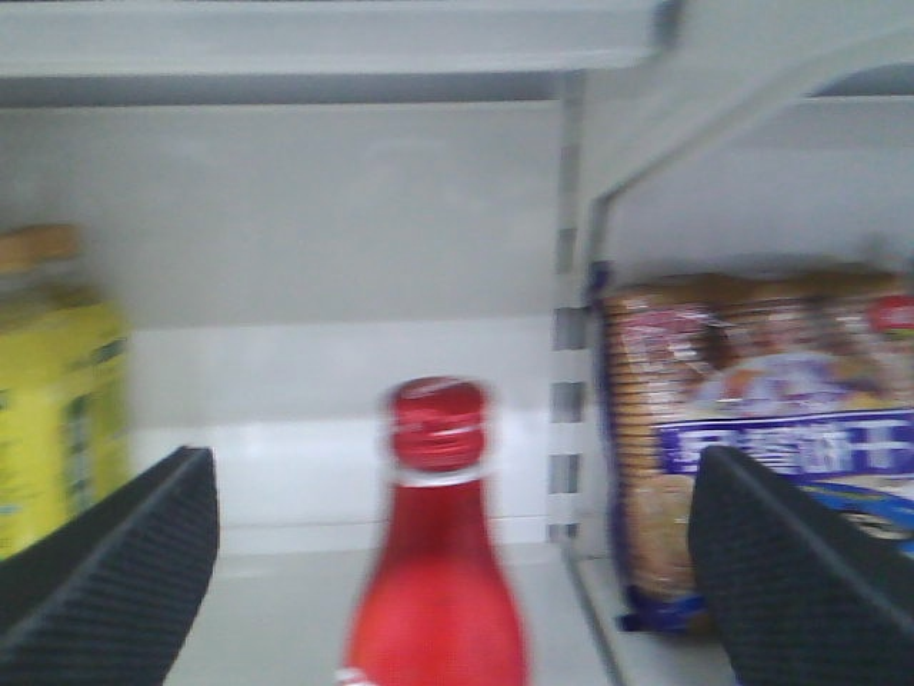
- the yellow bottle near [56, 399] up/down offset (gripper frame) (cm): 8 down
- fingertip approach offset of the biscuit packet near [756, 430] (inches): 9
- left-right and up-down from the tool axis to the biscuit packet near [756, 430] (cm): 15 right; 11 down
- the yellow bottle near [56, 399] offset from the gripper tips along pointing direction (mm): 198
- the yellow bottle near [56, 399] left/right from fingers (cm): 19 left
